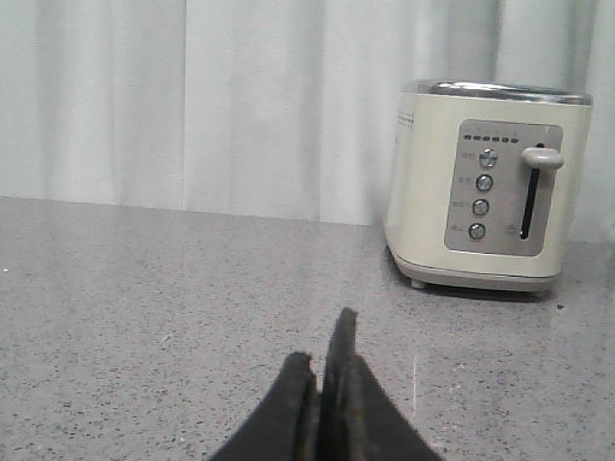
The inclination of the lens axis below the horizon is 14°.
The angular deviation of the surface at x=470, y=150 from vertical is 1°.
